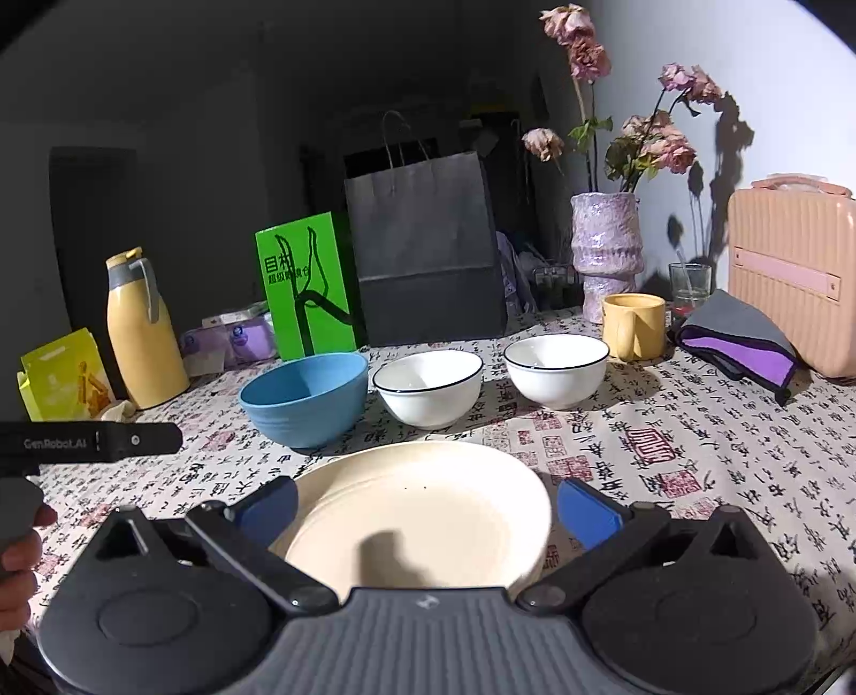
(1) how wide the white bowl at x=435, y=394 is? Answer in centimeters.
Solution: Best guess: 10 centimetres.
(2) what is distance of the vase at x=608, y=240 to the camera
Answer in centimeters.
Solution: Estimated at 61 centimetres.
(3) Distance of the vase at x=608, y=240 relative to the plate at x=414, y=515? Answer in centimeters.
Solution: I'd say 58 centimetres.
